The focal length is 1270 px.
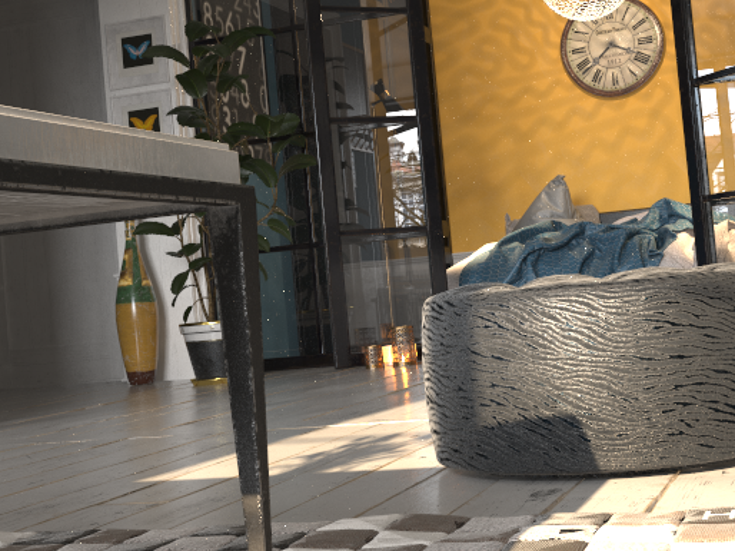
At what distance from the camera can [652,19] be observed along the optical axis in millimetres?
8554

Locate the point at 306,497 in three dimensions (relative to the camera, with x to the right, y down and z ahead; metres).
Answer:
(-0.11, 0.40, 2.30)

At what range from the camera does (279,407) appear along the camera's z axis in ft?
14.3

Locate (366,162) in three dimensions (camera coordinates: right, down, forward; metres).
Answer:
(0.00, -0.56, 6.24)

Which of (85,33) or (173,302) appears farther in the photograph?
(85,33)

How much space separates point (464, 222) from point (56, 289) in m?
3.02

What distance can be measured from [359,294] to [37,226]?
4884 mm

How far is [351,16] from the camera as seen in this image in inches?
246

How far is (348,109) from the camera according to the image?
20.4 feet

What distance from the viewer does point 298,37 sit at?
6.66m

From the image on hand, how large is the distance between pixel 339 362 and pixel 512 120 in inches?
135

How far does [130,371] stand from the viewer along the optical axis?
21.5ft

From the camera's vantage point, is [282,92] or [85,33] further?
[85,33]

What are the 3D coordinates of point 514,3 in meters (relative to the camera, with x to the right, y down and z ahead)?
(1.05, -1.95, 8.95)

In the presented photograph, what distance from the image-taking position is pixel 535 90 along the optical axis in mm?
8903

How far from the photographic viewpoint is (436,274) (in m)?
6.35

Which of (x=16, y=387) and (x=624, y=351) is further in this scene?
(x=16, y=387)

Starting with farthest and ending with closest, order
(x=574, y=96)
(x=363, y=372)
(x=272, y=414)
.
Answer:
1. (x=574, y=96)
2. (x=363, y=372)
3. (x=272, y=414)

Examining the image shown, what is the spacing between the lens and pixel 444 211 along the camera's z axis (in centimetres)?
904

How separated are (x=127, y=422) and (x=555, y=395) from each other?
2.48 m

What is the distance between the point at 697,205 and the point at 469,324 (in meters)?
3.94

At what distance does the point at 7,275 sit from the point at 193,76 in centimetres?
214

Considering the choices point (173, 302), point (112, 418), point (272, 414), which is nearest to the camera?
point (272, 414)
